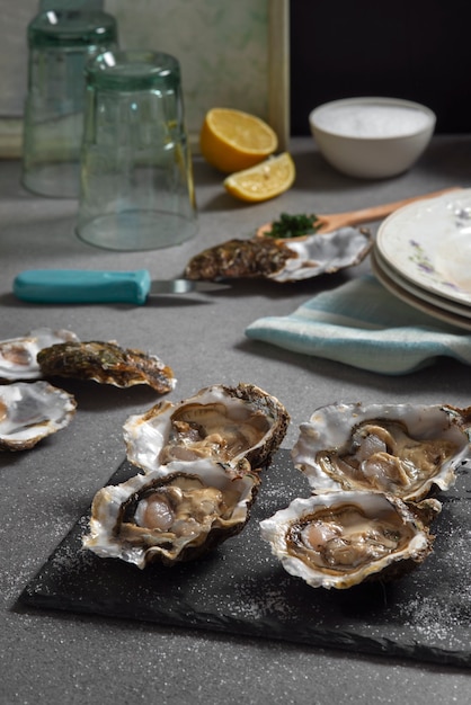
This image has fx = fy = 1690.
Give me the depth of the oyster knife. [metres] 1.14 m.
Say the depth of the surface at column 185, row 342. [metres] 1.10 m.
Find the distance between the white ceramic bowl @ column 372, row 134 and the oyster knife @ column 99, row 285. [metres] 0.31 m.
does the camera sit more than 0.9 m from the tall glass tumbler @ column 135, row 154 Yes.
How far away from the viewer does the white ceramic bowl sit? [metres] 1.34 m.
